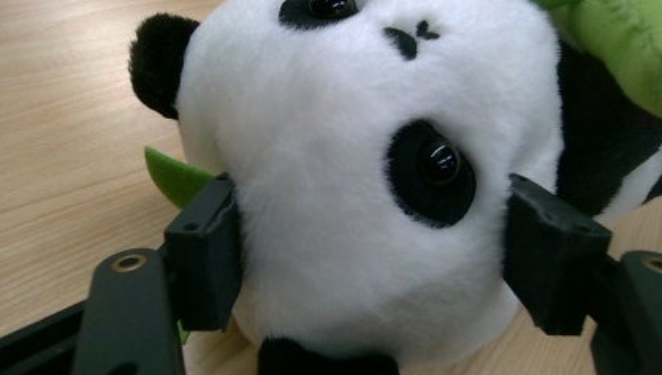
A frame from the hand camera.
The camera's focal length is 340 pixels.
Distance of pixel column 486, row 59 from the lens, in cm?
8.5 cm
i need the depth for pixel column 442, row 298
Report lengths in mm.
86 mm
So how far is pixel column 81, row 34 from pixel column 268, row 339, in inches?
8.7 in
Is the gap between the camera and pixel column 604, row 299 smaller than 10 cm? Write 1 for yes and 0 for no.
1
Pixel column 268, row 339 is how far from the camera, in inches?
3.2 in
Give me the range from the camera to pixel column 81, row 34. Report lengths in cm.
20.3 cm
